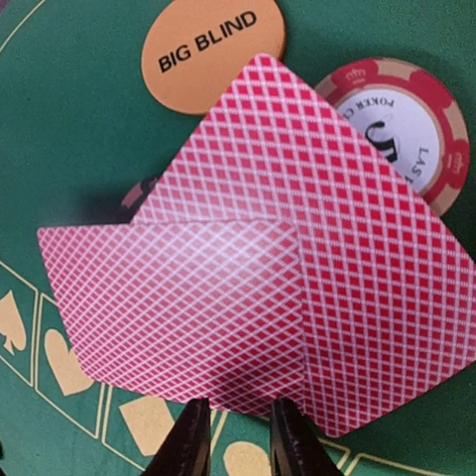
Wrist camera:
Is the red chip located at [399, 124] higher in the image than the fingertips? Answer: yes
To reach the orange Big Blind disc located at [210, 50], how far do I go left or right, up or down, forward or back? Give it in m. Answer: left by 0.009 / up by 0.102 / forward by 0.044
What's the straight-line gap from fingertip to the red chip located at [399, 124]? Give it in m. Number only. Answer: 0.090
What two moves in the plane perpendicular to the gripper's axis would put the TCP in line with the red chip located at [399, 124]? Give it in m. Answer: right by 0.034 / up by 0.083
